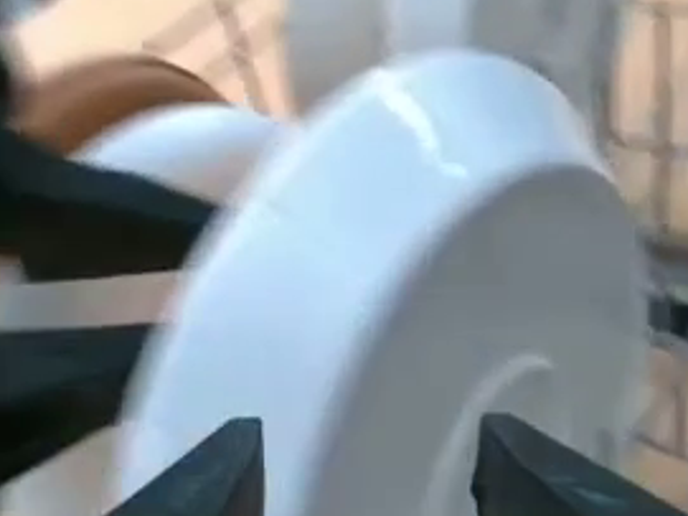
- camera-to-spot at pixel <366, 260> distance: 14.8 cm
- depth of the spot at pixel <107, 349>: 17.3 cm
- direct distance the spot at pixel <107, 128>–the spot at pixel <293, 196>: 22.4 cm
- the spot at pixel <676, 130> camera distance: 57.5 cm
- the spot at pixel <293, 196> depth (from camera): 15.4 cm
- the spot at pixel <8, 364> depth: 16.5 cm
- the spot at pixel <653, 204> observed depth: 53.0 cm
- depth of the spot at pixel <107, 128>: 35.3 cm
